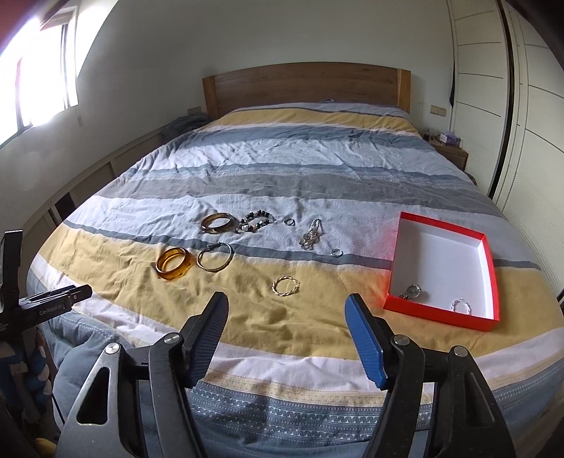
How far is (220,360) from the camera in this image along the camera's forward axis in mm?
240

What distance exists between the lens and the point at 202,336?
78 millimetres

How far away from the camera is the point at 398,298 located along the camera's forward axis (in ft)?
0.865

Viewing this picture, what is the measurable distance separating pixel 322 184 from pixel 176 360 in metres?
0.570

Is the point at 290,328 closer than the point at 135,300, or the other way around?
the point at 290,328

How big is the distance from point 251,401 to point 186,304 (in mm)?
184

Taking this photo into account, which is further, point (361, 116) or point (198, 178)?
point (361, 116)

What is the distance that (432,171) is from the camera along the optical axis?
66.2cm

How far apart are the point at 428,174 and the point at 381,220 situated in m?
0.424

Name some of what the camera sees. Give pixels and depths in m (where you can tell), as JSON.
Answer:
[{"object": "beaded bracelet", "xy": [257, 222]}, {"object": "black stand", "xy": [35, 306]}, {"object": "red box", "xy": [442, 310], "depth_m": 0.234}, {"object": "bed", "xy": [317, 168], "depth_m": 0.679}, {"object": "small gold ring", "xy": [285, 285]}, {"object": "brown bangle", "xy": [217, 223]}]

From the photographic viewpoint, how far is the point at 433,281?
30.7 centimetres

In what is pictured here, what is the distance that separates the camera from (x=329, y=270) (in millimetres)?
351

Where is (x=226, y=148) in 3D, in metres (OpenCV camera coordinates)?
(-0.288, -0.438, 0.949)

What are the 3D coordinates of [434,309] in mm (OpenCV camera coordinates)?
(205, 96, 240)

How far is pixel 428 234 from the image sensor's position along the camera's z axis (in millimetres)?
385

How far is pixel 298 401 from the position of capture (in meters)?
0.192

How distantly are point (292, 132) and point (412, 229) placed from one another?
3.051 ft

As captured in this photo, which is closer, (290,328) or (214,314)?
(214,314)
